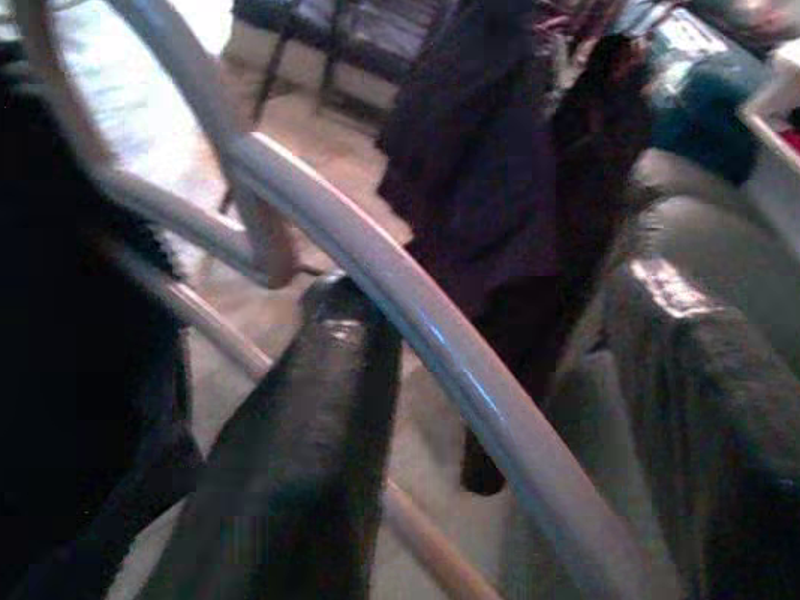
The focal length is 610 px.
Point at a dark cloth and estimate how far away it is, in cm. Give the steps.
Position in the image: (465, 138)
Edges: (447, 23), (483, 308)
Size in pixels = √((483 − 447)² + (308 − 23)²) = 287 px
True size ≈ 26.0 cm
Distance from the camera = focal length × true size / size in pixels = 610 × 26.0 / 287 = 55.3 cm
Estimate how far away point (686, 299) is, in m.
0.081
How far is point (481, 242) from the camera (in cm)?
53.9
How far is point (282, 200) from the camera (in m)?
0.088
